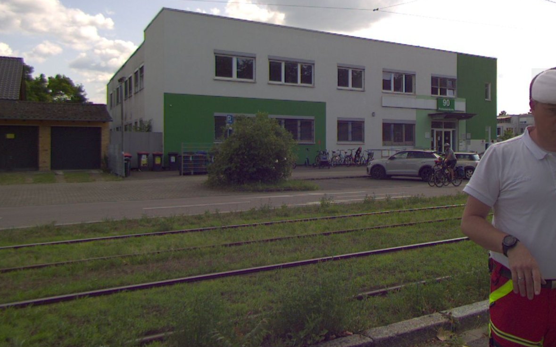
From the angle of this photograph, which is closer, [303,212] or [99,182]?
[303,212]

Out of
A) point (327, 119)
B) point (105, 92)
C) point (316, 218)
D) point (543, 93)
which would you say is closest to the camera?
point (543, 93)

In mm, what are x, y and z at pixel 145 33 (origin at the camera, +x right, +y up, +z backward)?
(-8884, 9107, -32283)

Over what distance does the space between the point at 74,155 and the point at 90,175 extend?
5.00 m

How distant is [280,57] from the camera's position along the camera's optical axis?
31.3 meters

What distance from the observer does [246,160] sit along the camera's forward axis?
18.6m

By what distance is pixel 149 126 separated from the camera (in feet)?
104

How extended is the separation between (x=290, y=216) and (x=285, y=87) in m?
23.1

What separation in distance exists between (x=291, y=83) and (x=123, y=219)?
23.6m

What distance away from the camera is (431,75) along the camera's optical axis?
129ft

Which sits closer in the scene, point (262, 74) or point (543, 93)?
point (543, 93)

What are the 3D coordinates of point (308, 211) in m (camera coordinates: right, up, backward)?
(0.68, -0.79, -10.17)

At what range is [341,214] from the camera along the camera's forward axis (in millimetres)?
9512

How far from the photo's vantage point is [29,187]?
1840 cm

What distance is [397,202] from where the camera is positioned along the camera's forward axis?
11067 millimetres

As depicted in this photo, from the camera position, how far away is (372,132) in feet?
114

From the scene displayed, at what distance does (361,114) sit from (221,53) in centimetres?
1092

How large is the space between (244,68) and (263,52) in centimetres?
348

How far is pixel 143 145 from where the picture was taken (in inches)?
1109

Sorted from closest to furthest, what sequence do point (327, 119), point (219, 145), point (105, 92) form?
point (219, 145) → point (327, 119) → point (105, 92)

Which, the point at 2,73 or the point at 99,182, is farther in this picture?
the point at 2,73

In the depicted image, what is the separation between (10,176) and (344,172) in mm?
15228

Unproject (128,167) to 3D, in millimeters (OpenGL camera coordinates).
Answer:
(-8158, 360, -27110)
